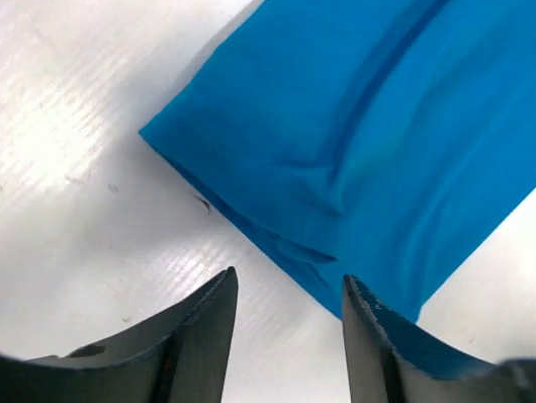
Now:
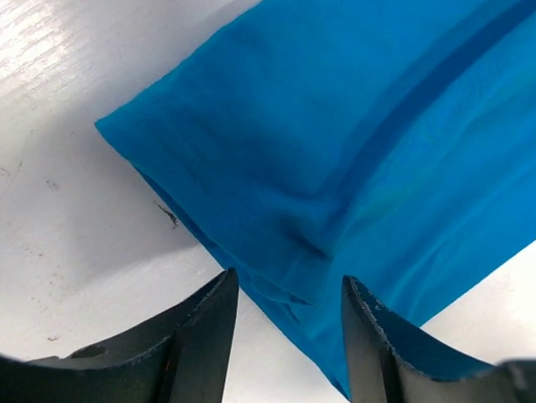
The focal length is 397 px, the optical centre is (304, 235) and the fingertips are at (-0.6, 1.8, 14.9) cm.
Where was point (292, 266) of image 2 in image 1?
[308, 226]
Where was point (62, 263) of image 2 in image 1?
[126, 253]
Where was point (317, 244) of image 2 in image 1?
[325, 204]
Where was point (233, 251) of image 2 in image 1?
[257, 219]
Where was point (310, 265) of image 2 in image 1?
[324, 223]
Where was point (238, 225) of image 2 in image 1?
[257, 198]
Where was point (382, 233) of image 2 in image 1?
[384, 190]
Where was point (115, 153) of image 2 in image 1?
[156, 154]
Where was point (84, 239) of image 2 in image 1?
[141, 230]
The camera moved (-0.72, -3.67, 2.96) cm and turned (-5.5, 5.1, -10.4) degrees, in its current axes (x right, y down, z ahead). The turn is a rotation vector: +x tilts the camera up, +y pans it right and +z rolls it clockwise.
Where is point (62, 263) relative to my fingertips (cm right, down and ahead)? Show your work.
Same point in image 1: (126, 253)
Lens distortion: small
Corrected for the turn = (126, 253) rotated by (5.5, -5.1, 10.4) degrees = (84, 178)
Shift in y = 178 - 263 = -85 px
Pixels from centre = 178 - 235 = -57 px
Depth = (focal length * move down - pixels from centre * move ahead) / shift = (397 * (-3.67) - (-57) * 2.96) / (-85) = (-1456.99 - (-168.72)) / (-85) = -1288.27 / (-85) = 15.2 cm
Right of the camera = (x - centre x) * depth / focal length = (62 - 304) * 15.2 / 397 = -9.3 cm
Down from the camera = (y - centre y) * depth / focal length = (263 - 235) * 15.2 / 397 = 1.1 cm
Offset = (right, down, depth) - fingertips = (-9.3, 1.1, 15.2) - (-0.6, 1.8, 14.9) = (-8.7, -0.7, 0.3) cm
Is that point where the fingertips would close? no
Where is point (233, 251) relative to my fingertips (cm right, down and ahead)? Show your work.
Same point in image 1: (257, 219)
Lens distortion: small
Corrected for the turn = (257, 219) rotated by (5.5, -5.1, 10.4) degrees = (228, 169)
Shift in y = 169 - 251 = -82 px
Pixels from centre = 169 - 235 = -66 px
Depth = (focal length * move down - pixels from centre * move ahead) / shift = (397 * (-3.67) - (-66) * 2.96) / (-82) = (-1456.99 - (-195.36)) / (-82) = -1261.63 / (-82) = 15.4 cm
Right of the camera = (x - centre x) * depth / focal length = (233 - 304) * 15.4 / 397 = -2.8 cm
Down from the camera = (y - centre y) * depth / focal length = (251 - 235) * 15.4 / 397 = 0.6 cm
Offset = (right, down, depth) - fingertips = (-2.8, 0.6, 15.4) - (-0.6, 1.8, 14.9) = (-2.2, -1.2, 0.5) cm
Is that point where the fingertips would close? maybe
